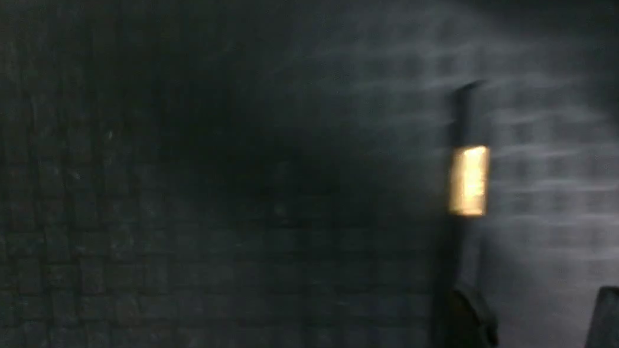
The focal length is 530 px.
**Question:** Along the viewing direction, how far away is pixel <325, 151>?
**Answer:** Roughly 18 centimetres.

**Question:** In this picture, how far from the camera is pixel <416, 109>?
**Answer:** Roughly 18 centimetres.

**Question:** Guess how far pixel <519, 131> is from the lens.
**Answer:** Roughly 18 centimetres.

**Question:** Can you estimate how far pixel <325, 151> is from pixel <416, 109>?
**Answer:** Roughly 3 centimetres.

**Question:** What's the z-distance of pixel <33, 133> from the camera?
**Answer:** Roughly 19 centimetres.

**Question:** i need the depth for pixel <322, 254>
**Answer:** Roughly 19 centimetres.

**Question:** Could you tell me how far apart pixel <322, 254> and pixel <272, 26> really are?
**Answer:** Roughly 8 centimetres.

